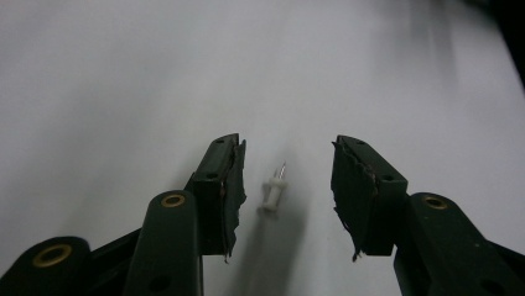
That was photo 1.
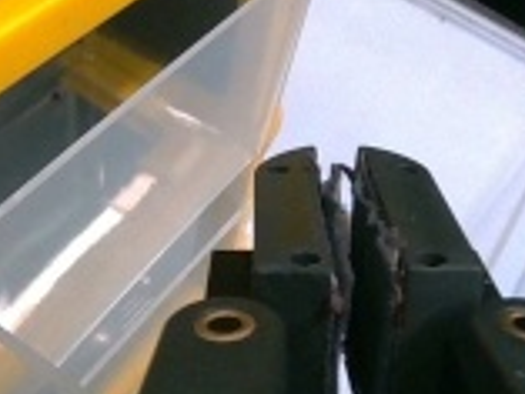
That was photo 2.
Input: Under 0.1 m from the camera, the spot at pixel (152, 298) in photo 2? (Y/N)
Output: N
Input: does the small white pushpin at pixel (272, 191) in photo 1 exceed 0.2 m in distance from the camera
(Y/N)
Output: N
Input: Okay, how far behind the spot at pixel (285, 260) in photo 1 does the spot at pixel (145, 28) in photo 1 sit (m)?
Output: Around 0.041 m, I think.
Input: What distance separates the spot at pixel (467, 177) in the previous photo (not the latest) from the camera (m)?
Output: 0.158 m or so.
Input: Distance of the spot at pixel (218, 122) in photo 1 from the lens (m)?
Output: The depth is 0.133 m.
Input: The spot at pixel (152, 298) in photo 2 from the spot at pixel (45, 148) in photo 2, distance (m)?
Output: Roughly 0.075 m in a straight line.
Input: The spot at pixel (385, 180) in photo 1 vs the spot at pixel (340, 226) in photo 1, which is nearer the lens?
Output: Should be the spot at pixel (385, 180) in photo 1.
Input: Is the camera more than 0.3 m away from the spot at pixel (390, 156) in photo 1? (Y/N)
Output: N
